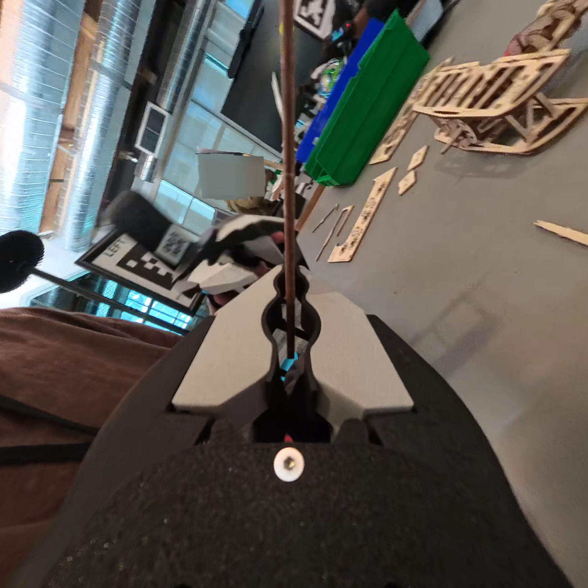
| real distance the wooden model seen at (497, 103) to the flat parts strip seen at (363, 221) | 234mm |
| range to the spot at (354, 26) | 1012mm |
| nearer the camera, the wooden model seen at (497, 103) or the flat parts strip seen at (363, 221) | the wooden model |
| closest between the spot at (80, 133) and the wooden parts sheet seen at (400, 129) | the wooden parts sheet seen at (400, 129) |
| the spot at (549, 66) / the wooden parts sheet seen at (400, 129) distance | 337mm |
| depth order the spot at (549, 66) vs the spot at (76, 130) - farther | the spot at (76, 130) |
